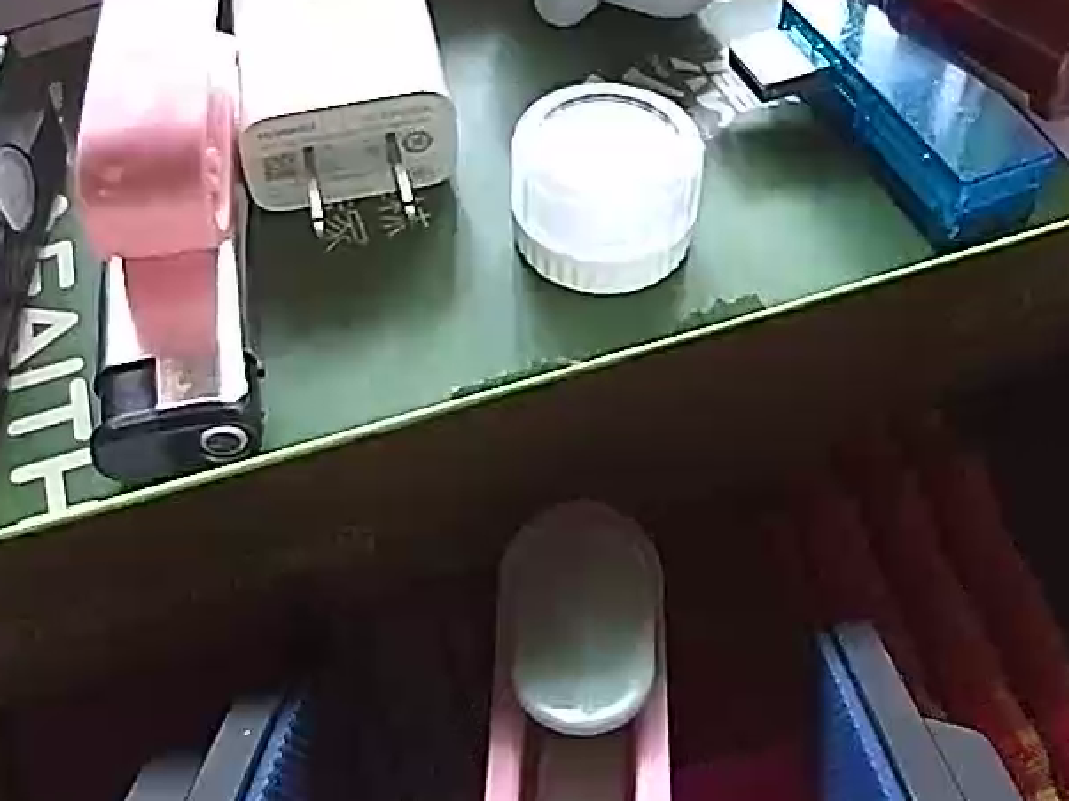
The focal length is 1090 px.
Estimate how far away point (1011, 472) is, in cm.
14.4
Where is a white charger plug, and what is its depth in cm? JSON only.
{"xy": [344, 78], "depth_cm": 15.8}
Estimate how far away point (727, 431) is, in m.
0.128
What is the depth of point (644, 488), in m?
0.131
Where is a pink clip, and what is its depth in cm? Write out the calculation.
Pixel: (580, 752)
Opposite edges: (490, 742), (669, 742)
Apparent span = 669 - 490 = 179 px
Real span: about 1.7 cm
Depth = focal length * real span / apparent span = 1090 * 1.7 / 179 = 10.4 cm
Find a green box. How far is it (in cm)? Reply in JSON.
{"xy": [18, 559], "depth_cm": 9.6}
